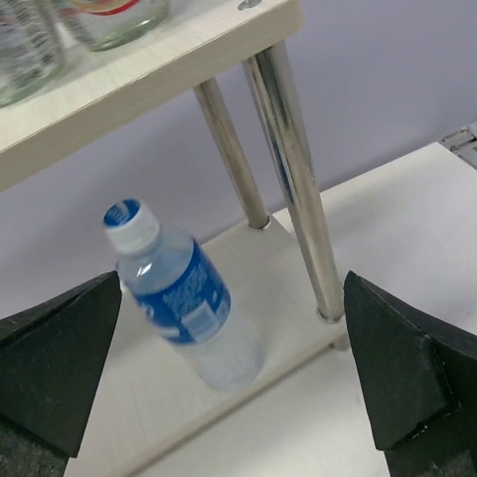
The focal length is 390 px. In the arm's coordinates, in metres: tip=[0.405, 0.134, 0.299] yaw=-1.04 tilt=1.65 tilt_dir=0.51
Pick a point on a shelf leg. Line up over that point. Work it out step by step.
Shelf leg: at (208, 91)
Where the gripper would land: (343, 471)
Error right in the image: about -0.041 m
Error up in the image: about 0.246 m
Image right, in the arm's axes = (cos(yaw), sin(yaw)) = (cos(-1.04), sin(-1.04)) = (0.506, -0.862)
Image up, in the arm's axes = (-sin(yaw), cos(yaw)) = (0.862, 0.506)
Move = error right * image right + error up * image up = -0.041 * (0.506, -0.862) + 0.246 * (0.862, 0.506) = (0.191, 0.160) m
Goal = tip + move = (0.405, 0.134) + (0.191, 0.160) = (0.596, 0.294) m
Distance to move = sqrt(0.191^2 + 0.160^2) = 0.249 m
Already lined up (within 0.02 m)? 0.249 >= 0.02, so no
